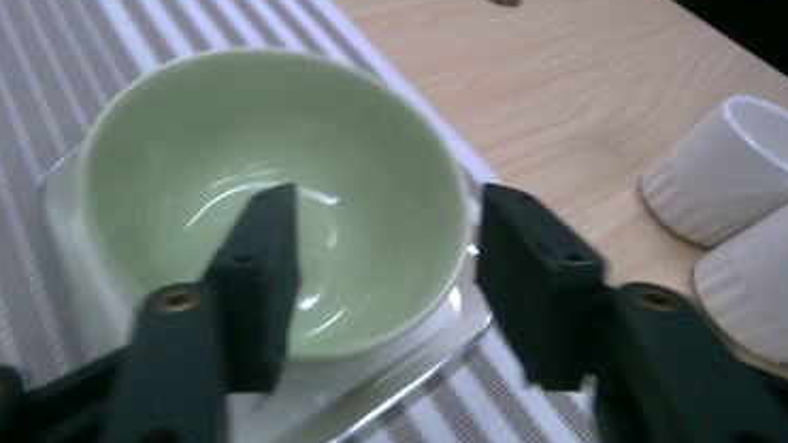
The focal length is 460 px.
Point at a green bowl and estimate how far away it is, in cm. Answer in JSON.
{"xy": [243, 122], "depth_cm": 19.3}
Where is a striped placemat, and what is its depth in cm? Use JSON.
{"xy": [20, 47], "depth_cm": 23.9}
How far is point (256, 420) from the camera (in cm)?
16.1
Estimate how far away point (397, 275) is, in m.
0.18
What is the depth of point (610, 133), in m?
0.33
